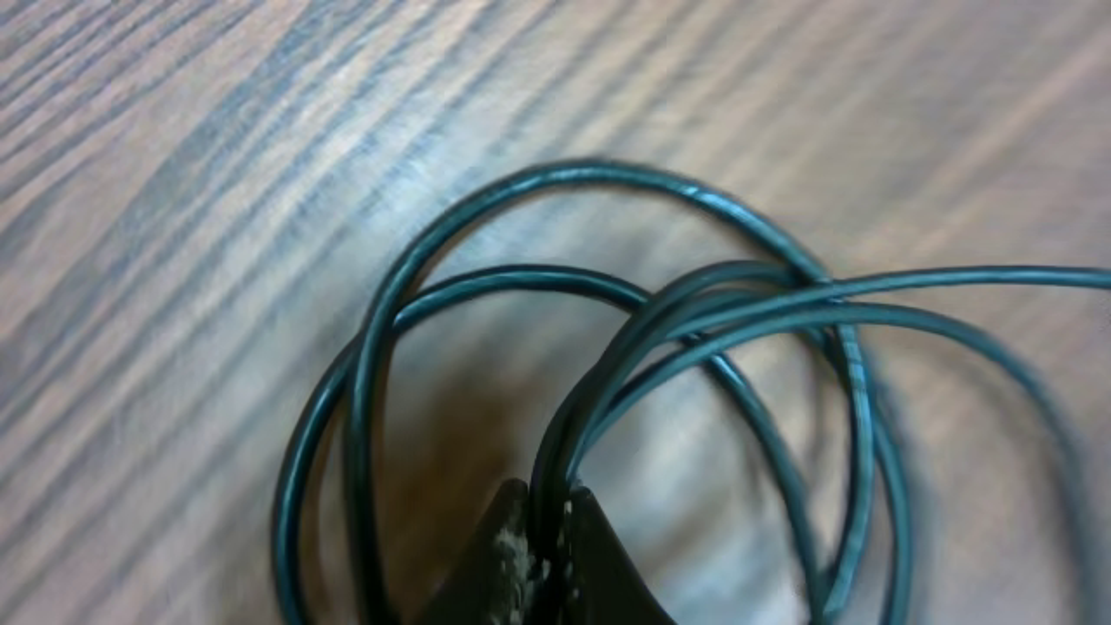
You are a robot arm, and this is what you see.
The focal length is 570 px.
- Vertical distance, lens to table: 11.9 centimetres
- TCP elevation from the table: 2.2 centimetres
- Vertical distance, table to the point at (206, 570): 0.0 centimetres
